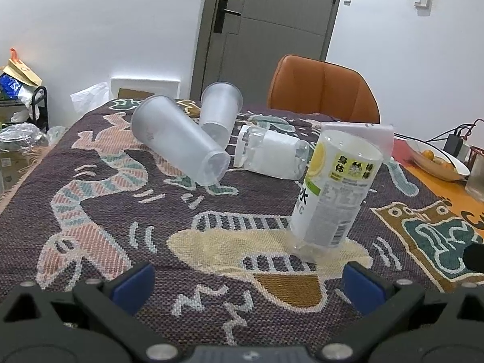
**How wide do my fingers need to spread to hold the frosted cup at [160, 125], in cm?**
6.4 centimeters

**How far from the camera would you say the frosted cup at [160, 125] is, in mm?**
390 millimeters

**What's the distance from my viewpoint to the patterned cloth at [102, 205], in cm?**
31.0 centimeters

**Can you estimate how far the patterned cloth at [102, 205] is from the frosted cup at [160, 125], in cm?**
14.1 centimeters

